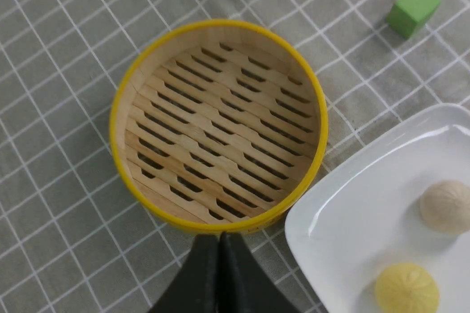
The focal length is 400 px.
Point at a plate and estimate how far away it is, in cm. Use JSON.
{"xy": [350, 197], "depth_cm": 42.0}
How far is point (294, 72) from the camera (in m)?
0.410
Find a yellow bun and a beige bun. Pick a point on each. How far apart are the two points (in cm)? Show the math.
Yellow bun: pixel (407, 289), depth ≈ 36.1 cm
Beige bun: pixel (450, 207), depth ≈ 37.2 cm
Offset in the image plane ≈ 8.5 cm
Depth offset = 37.2 - 36.1 = 1.1 cm
Straight-line distance = √(offset in the image plane² + depth offset²) = √(8.5² + 1.1²) = 8.6 cm
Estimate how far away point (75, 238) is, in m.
0.455
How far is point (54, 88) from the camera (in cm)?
50.1
